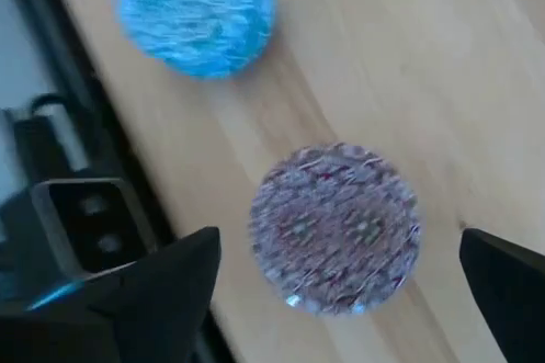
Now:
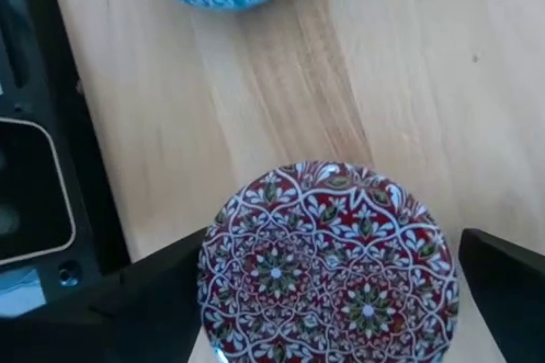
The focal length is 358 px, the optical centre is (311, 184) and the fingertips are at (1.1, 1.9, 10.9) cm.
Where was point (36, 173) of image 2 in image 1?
[121, 212]
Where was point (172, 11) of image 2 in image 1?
[190, 86]
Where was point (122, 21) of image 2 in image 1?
[156, 100]
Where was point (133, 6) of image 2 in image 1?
[162, 88]
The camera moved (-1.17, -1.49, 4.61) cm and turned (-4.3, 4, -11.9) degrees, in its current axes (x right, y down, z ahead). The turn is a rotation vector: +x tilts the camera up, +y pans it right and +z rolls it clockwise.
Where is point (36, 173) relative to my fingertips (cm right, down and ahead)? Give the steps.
Same point in image 1: (121, 212)
Lens distortion: small
Corrected for the turn = (121, 212) rotated by (4.3, -4, 11.9) degrees = (89, 142)
Shift in x = 89 - 36 = 53 px
Pixels from centre = 89 - 311 = -222 px
Depth = (focal length × move right - pixels from centre × move ahead) / shift = (358 × (-1.17) - (-222) × 4.61) / 53 = (-418.86 - (-1023.42)) / 53 = 604.56 / 53 = 11.4 cm
Right of the camera = (x - centre x) × depth / focal length = (36 - 311) × 11.4 / 358 = -8.8 cm
Down from the camera = (y - centre y) × depth / focal length = (173 - 184) × 11.4 / 358 = -0.4 cm
Offset = (right, down, depth) - fingertips = (-8.8, -0.4, 11.4) - (1.1, 1.9, 10.9) = (-9.9, -2.3, 0.5) cm
Between the fingers? no
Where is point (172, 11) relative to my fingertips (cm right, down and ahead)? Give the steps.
Same point in image 1: (190, 86)
Lens distortion: small, but the parallax is too slight for a reliable depth
Estimated depth ≈ 12.6 cm
Right of the camera = (x - centre x) × depth / focal length = (172 - 311) × 12.6 / 358 = -4.9 cm
Down from the camera = (y - centre y) × depth / focal length = (11 - 184) × 12.6 / 358 = -6.1 cm
Offset = (right, down, depth) - fingertips = (-4.9, -6.1, 12.6) - (1.1, 1.9, 10.9) = (-6.0, -8.0, 1.7) cm
Between the fingers? no
